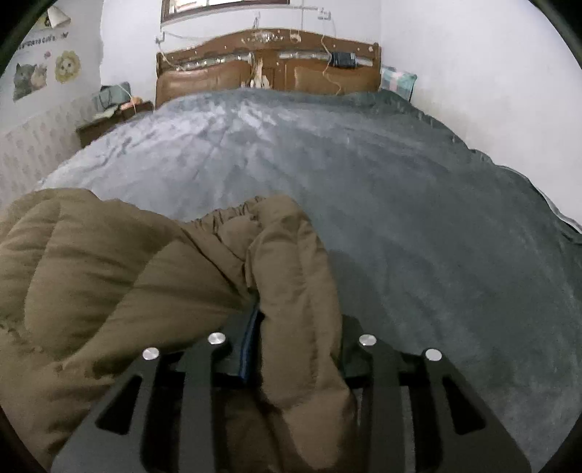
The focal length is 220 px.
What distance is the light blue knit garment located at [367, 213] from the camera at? Not found
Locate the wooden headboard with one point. [269, 68]
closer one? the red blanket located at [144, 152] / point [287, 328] Red blanket not visible
